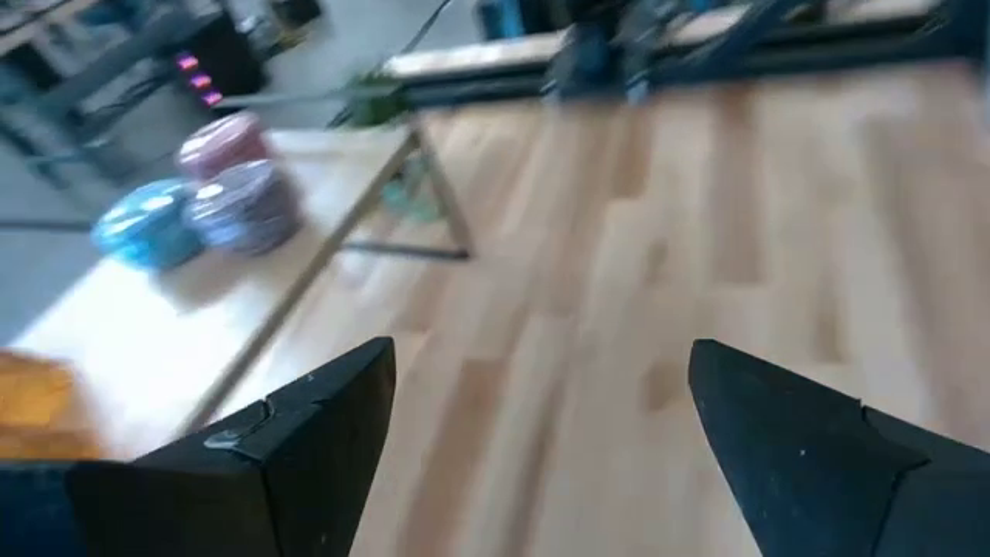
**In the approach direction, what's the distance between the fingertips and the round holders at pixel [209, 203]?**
Roughly 21.8 cm.

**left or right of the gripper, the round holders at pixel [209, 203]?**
The answer is left.

